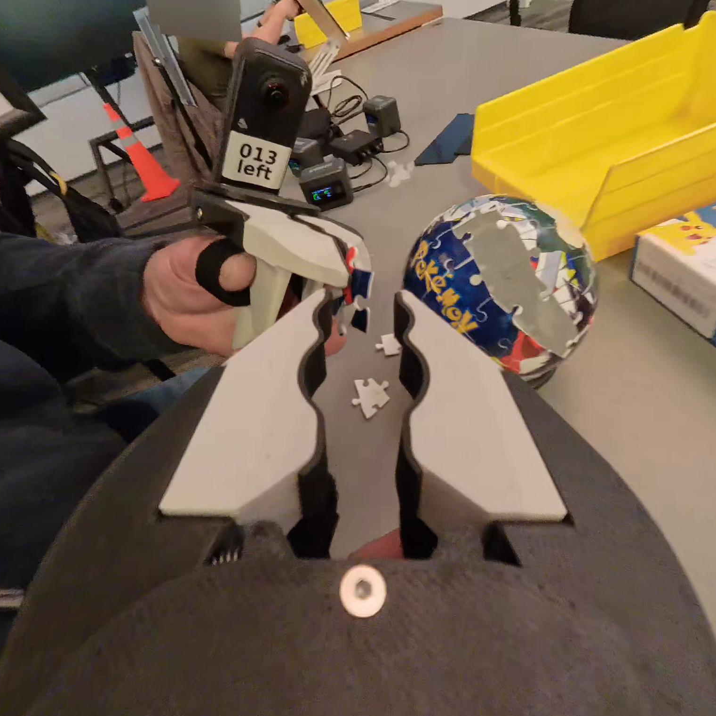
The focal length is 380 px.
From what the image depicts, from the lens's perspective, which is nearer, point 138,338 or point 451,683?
point 451,683

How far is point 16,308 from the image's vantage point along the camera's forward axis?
1.022 feet

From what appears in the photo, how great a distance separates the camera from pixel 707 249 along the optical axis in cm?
25.7

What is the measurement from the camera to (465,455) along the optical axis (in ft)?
0.244

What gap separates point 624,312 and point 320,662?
0.347m

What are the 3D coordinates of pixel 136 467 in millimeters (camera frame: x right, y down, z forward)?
(-40, 20, 72)

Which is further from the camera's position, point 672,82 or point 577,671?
point 672,82

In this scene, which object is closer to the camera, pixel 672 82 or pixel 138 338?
pixel 138 338

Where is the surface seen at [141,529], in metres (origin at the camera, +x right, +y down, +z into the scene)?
(-0.034, 0.027, 0.063)

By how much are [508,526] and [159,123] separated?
2.134 metres

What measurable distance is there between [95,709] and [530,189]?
42.8 cm

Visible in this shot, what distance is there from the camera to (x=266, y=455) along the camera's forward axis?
0.243 ft

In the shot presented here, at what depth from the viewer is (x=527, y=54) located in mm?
808

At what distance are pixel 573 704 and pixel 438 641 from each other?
0.015 m

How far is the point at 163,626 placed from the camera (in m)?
0.049

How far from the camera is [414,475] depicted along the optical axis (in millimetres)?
73

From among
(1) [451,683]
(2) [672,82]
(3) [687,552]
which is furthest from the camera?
(2) [672,82]

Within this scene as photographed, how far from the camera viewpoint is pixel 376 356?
35.5 cm

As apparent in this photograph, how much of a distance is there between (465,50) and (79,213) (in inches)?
46.15

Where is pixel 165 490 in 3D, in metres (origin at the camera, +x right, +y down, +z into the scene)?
(-0.033, 0.022, 0.068)

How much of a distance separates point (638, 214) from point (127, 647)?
0.406 meters

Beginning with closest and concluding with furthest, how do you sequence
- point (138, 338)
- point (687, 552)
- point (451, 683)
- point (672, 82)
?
point (451, 683)
point (687, 552)
point (138, 338)
point (672, 82)

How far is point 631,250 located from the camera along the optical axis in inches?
13.53
